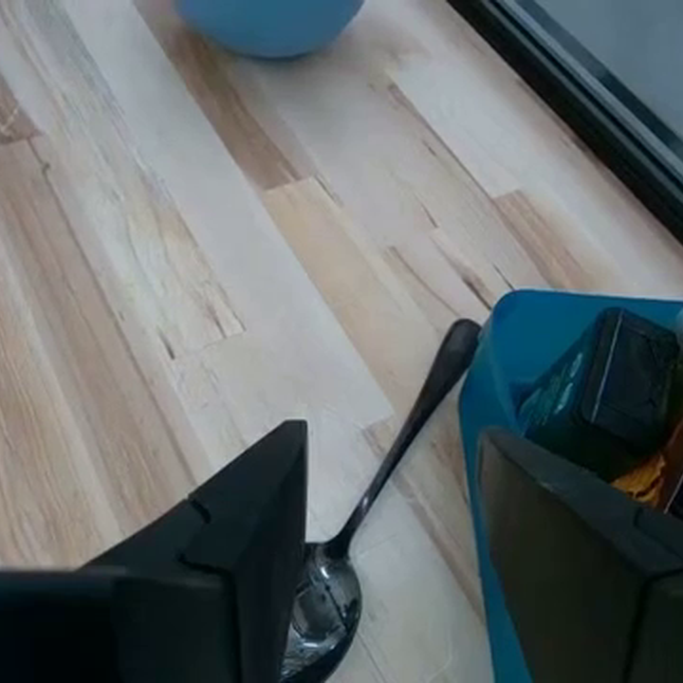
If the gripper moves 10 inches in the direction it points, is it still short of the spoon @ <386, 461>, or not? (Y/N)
N
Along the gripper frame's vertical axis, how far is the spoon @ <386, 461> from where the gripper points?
3.6 inches down in the wrist view.
